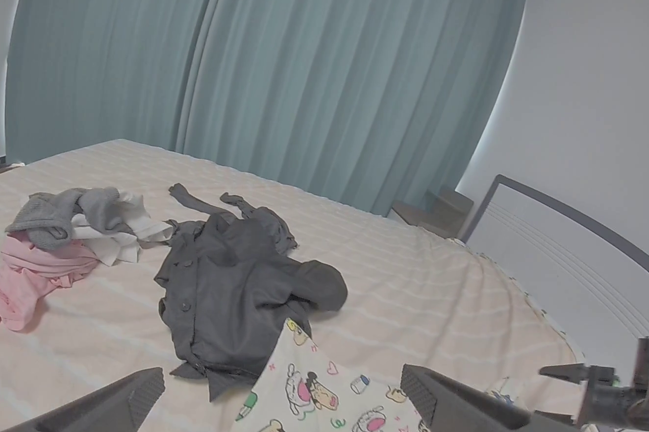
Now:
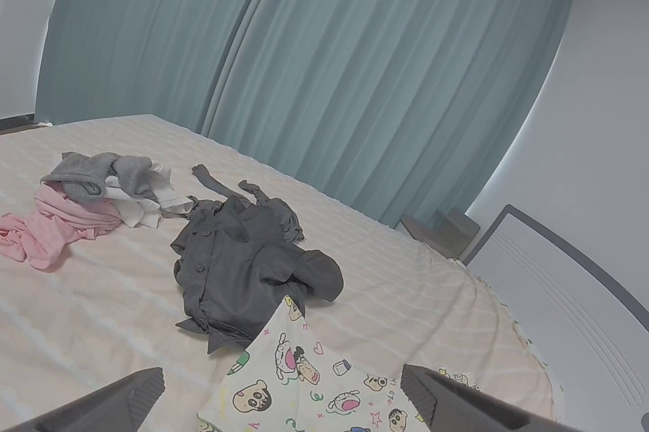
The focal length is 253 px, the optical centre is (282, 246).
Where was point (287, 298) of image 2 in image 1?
[289, 322]
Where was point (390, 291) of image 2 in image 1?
[396, 285]
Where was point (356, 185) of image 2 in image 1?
[342, 179]
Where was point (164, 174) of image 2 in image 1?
[135, 202]
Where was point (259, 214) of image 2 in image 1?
[244, 229]
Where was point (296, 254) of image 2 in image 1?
[291, 269]
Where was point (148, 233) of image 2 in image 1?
[128, 269]
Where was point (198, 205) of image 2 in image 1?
[179, 229]
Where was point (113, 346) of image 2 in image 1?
hidden
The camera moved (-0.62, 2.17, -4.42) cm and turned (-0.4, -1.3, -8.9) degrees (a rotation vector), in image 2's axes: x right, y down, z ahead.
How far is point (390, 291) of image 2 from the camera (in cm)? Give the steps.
Same point in image 1: (396, 285)
Lens distortion: too large to triangulate
Depth ≈ 68.3 cm
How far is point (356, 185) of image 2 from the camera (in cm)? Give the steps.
Same point in image 1: (342, 179)
Lens distortion: small
Corrected for the turn = (342, 179) rotated by (0.4, 1.3, 8.9) degrees = (358, 187)
Disparity in x = 358 − 356 = 2 px, too small to triangulate
Depth ≈ 147.3 cm
